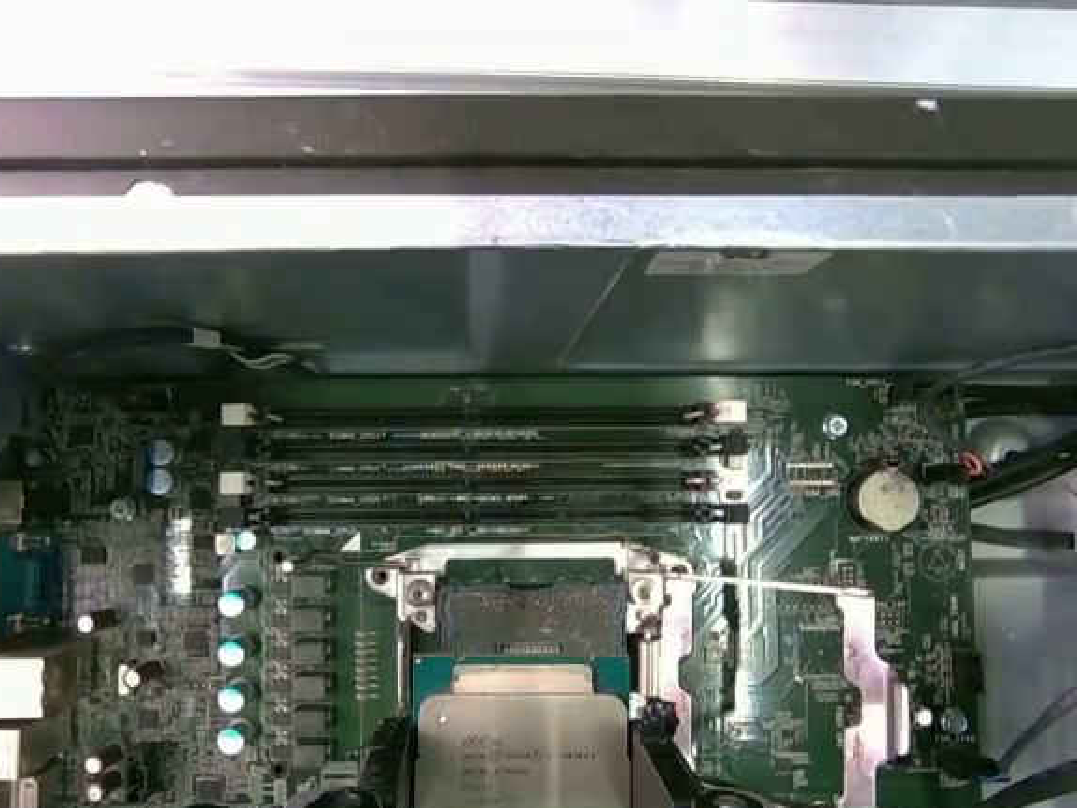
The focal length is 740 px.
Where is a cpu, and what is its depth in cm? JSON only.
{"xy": [523, 784], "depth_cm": 14.9}
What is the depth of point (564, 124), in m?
0.088
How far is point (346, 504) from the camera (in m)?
0.236
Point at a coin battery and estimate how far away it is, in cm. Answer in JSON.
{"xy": [885, 497], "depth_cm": 23.3}
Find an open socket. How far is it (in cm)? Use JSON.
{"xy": [517, 609], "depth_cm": 23.3}
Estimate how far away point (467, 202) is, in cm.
8.8
